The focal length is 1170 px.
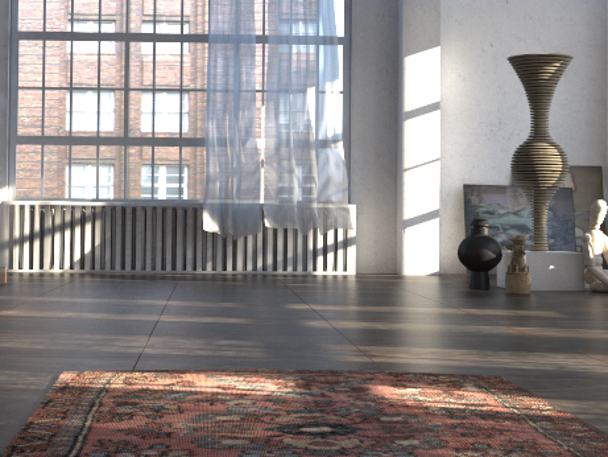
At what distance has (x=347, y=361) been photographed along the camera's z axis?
217 inches

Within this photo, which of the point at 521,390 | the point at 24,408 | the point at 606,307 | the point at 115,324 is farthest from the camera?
the point at 606,307

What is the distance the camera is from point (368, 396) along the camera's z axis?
4.29m

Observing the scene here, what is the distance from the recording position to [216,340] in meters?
6.39

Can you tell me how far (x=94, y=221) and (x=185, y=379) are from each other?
9.80m

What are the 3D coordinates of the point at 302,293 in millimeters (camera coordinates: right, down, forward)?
(-14, 583, 10492)

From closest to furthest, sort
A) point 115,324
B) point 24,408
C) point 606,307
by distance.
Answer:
point 24,408, point 115,324, point 606,307

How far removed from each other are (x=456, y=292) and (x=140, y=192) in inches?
199

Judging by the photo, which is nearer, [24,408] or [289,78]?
[24,408]

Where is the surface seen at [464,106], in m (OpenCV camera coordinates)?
(2.03, -1.55, 14.84)

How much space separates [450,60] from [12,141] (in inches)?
220

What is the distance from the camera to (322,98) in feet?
47.3

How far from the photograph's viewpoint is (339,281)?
41.3 feet

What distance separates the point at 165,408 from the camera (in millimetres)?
3965

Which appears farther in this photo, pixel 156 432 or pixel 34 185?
pixel 34 185

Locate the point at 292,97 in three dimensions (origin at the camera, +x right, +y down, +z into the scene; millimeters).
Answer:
(-150, -1624, 14400)

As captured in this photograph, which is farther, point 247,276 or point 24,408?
point 247,276

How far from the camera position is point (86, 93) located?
14424 mm

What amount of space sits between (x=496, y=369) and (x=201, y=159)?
9.62 meters

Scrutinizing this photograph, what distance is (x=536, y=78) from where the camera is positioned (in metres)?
11.6

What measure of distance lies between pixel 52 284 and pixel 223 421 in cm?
809

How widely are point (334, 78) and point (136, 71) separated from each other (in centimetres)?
247

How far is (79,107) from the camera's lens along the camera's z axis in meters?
14.4
